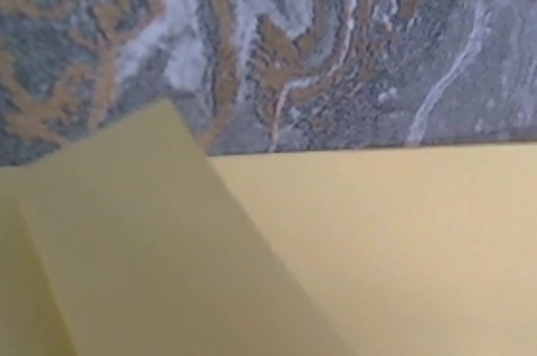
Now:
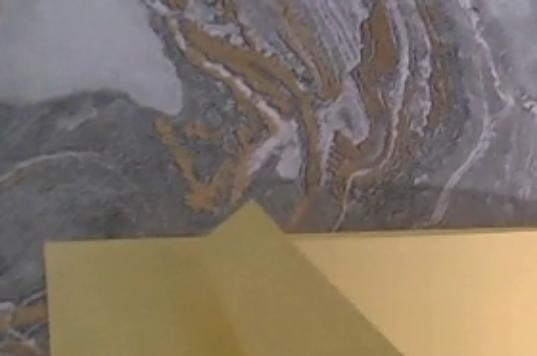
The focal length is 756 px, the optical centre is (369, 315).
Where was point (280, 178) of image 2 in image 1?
[172, 90]
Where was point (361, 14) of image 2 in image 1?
out of view
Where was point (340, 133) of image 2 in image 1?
[267, 19]
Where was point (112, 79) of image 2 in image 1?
out of view
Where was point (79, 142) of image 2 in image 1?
out of view
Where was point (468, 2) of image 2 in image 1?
out of view
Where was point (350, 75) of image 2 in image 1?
out of view
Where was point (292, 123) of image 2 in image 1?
out of view
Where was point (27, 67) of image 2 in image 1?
out of view
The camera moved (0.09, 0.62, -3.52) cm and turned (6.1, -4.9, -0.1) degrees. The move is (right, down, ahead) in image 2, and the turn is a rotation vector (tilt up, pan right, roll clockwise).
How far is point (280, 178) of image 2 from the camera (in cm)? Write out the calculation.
In image 1: (172, 90)
Lens distortion: small
Without the rotation = (172, 90) rotated by (-6.1, 4.9, 0.1) degrees = (244, 178)
Disparity in x = 244 - 280 = -36 px
Pixels from centre = 244 - 369 = -125 px
Depth = (focal length × move right - pixels from centre × move ahead) / disparity = (756 × 0.09 - (-125) × (-3.52)) / (-36) = (68.04 - 440) / (-36) = -371.96 / (-36) = 10.3 cm
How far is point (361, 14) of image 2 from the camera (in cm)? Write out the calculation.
In image 1: out of view, so can't triangulate
Depth ≈ 10.5 cm
